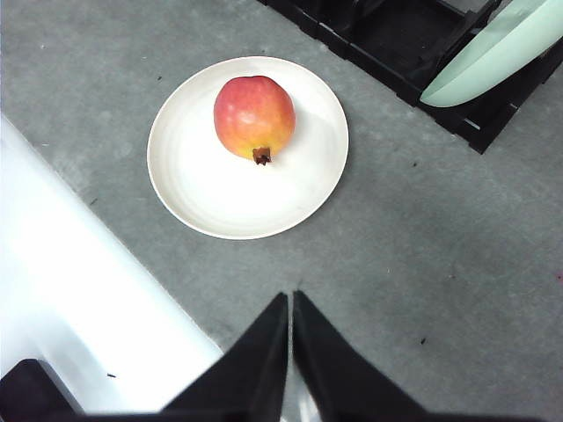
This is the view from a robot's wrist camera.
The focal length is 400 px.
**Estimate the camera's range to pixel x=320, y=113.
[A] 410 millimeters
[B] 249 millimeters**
A

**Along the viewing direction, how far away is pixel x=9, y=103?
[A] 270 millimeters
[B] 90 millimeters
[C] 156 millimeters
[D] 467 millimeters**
D

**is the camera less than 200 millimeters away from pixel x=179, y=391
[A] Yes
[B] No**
B

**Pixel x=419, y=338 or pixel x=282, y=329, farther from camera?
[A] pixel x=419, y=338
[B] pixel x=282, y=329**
A

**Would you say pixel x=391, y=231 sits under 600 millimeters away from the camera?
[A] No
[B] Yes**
B

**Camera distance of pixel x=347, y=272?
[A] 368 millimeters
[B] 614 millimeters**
A

